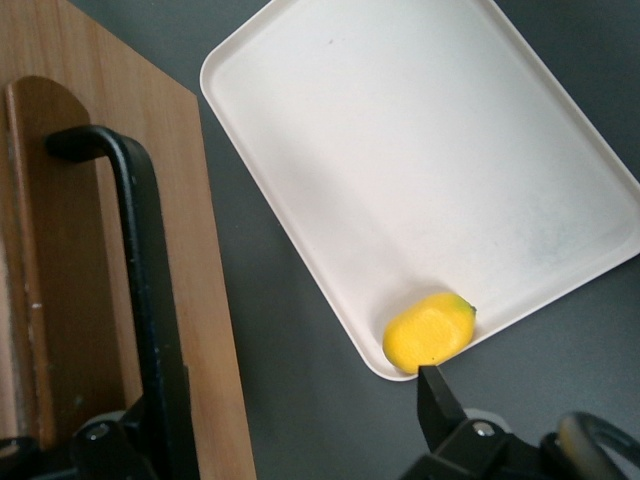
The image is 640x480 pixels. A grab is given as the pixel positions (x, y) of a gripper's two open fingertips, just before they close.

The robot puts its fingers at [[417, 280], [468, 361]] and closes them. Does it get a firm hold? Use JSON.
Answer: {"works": true}

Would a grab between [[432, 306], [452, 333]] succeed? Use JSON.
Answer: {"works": false, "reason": "too_narrow"}

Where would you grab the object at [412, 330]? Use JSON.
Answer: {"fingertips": [[405, 293], [451, 363]]}

